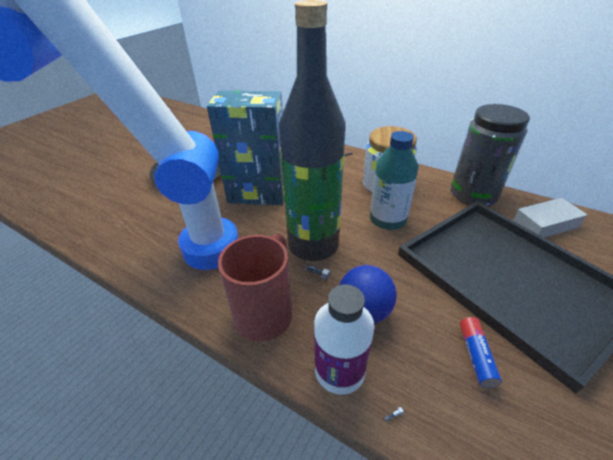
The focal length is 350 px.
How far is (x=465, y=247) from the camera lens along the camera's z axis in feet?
1.64

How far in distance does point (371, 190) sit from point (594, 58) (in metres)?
0.54

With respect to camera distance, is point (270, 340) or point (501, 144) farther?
point (501, 144)

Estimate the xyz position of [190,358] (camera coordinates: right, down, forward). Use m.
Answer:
(-0.382, 0.423, 1.145)

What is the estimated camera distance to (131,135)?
0.80 meters

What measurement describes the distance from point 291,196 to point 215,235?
0.392 feet

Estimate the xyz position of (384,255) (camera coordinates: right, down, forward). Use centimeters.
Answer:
(11.1, 3.6, 49.5)

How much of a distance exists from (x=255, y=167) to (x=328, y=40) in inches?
23.70

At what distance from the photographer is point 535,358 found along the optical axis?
36.9 cm

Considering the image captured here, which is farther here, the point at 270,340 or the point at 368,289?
the point at 270,340

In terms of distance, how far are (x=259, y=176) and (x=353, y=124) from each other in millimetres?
599

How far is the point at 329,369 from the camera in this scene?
323 mm

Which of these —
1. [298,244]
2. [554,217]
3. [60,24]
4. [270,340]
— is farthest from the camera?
[554,217]

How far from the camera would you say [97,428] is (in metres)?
0.99

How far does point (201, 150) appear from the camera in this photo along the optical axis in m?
0.40

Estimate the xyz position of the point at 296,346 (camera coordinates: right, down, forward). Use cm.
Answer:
(-1.1, 13.1, 39.1)

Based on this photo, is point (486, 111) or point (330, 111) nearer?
point (330, 111)

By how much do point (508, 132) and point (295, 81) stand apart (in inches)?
12.47

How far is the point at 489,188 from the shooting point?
541 millimetres

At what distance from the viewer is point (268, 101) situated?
1.611 ft

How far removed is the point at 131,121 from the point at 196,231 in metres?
0.15

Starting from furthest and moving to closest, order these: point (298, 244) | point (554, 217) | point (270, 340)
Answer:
1. point (554, 217)
2. point (298, 244)
3. point (270, 340)

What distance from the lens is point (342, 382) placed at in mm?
334
